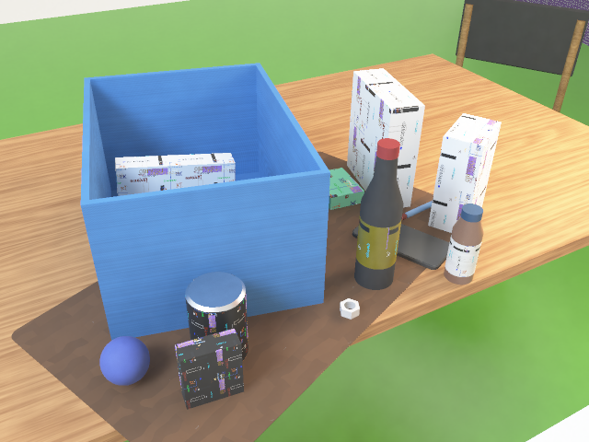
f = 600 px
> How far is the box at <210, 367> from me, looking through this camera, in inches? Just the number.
27.3
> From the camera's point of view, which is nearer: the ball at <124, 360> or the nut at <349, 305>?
ball
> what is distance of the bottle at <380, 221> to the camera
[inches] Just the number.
32.6
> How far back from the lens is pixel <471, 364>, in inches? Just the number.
72.2
